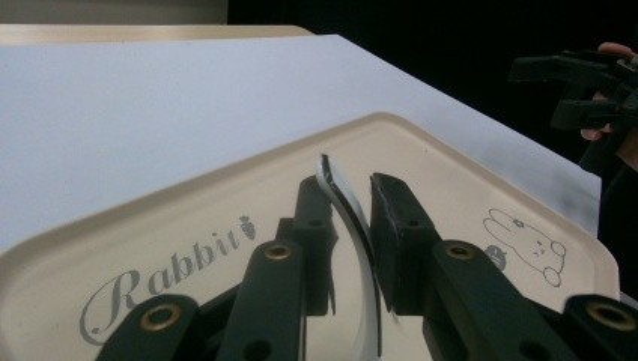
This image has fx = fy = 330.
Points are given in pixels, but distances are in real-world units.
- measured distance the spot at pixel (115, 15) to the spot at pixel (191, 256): 150.4 centimeters.
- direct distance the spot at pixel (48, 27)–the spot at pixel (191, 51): 16.0 centimeters.
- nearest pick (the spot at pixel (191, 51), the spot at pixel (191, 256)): The spot at pixel (191, 256).
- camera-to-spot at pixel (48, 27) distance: 37.1 centimeters.
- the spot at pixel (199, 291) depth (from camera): 16.9 centimeters.
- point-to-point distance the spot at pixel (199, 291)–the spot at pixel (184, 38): 41.2 centimeters.
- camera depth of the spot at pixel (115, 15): 128.8 centimeters.
